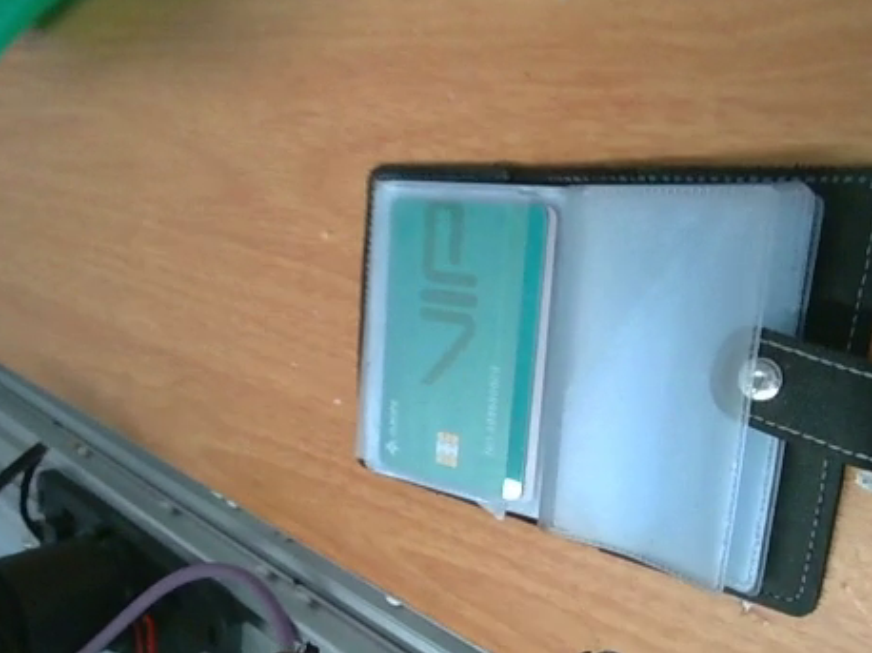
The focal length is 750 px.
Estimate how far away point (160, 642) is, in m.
0.380
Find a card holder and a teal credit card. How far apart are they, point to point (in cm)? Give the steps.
Card holder: at (813, 412), depth ≈ 15.6 cm
Teal credit card: at (467, 259), depth ≈ 21.8 cm
Gap across the image ≈ 8.4 cm
Depth gap = 21.8 − 15.6 = 6.2 cm
Straight-line distance = √(gap across the image² + depth gap²) = √(8.4² + 6.2²) = 10.4 cm
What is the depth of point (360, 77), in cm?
24.8
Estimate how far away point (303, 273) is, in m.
0.283
